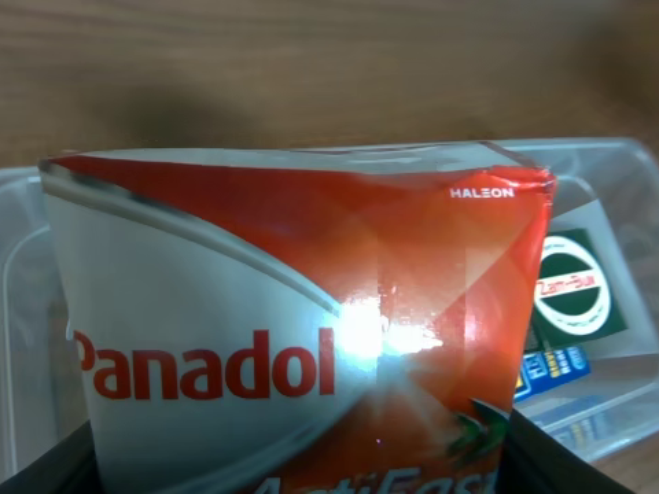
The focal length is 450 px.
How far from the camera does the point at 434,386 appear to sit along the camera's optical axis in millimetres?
63

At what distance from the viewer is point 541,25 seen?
0.45m

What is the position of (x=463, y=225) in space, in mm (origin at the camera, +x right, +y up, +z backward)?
(18, 3, -63)

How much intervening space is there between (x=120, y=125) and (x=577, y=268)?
261 millimetres

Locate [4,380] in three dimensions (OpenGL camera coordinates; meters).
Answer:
(-0.145, -0.060, -0.186)

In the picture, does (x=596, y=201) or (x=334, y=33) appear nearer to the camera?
(x=596, y=201)

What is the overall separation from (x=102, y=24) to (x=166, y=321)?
28.0 centimetres

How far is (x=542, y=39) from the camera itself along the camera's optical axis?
440 millimetres

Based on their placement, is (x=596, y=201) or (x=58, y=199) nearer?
(x=58, y=199)

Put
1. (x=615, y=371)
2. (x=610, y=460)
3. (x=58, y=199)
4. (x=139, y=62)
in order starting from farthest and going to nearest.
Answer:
(x=610, y=460) > (x=139, y=62) > (x=615, y=371) > (x=58, y=199)

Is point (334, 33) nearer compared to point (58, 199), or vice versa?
point (58, 199)

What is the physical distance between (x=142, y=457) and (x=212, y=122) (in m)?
0.24

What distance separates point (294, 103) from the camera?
0.30 m

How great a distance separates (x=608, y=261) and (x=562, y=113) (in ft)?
0.70

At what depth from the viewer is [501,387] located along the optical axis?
67 mm

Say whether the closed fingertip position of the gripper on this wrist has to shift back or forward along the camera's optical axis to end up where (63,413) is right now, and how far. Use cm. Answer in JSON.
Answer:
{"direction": "forward", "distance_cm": 9.6}

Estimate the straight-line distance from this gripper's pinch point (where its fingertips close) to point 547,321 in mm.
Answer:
181

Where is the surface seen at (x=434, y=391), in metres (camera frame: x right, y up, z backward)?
(0.014, -0.020, -0.063)

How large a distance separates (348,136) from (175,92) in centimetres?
11.6

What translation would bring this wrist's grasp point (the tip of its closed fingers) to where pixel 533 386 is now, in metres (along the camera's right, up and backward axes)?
(0.110, -0.036, -0.134)

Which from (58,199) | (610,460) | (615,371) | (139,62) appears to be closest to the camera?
(58,199)

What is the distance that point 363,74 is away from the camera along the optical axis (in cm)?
33.3

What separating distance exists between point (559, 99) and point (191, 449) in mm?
452

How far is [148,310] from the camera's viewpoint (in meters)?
0.06

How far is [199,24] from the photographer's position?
0.955 feet

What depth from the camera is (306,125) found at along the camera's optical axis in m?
0.30

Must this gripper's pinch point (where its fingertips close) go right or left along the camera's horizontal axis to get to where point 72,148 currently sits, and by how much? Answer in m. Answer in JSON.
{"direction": "left", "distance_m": 0.131}
